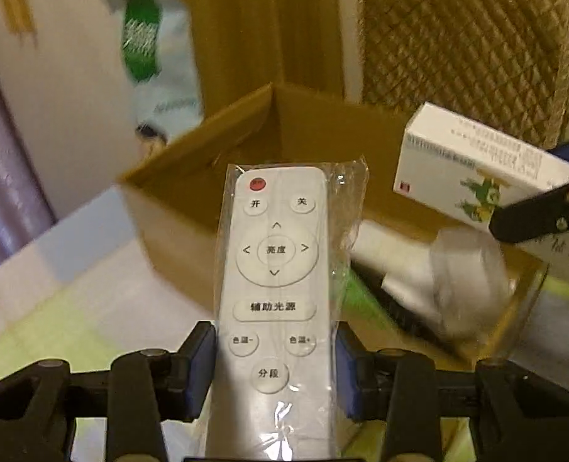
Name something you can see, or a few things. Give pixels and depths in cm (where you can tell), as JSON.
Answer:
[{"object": "white roll", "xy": [462, 276]}, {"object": "checked tablecloth", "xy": [47, 314], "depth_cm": 45.0}, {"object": "white remote control", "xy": [273, 295], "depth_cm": 15.7}, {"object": "open cardboard box", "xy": [185, 195], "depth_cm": 46.3}]

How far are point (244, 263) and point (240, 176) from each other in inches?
1.85

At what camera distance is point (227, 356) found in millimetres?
145

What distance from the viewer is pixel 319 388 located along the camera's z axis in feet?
0.451

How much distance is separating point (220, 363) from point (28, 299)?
1.388ft

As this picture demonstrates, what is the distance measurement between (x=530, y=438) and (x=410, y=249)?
0.348 metres

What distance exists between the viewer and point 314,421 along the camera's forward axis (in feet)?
0.434

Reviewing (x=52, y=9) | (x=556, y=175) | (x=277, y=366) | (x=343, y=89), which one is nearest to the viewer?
(x=277, y=366)

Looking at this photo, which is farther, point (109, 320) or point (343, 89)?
point (343, 89)

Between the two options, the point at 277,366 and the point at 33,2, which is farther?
the point at 33,2

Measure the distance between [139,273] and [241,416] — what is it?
380mm

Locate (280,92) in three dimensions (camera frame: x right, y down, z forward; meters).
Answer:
(-0.005, -0.152, 0.499)

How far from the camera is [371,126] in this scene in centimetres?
44.4

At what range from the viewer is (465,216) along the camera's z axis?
20.5cm

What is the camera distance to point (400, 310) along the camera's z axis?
1.213 ft

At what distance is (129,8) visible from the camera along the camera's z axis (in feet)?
1.468

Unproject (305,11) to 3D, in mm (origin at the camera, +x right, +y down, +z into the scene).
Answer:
(43, -425, 837)

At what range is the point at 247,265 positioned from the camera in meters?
0.164
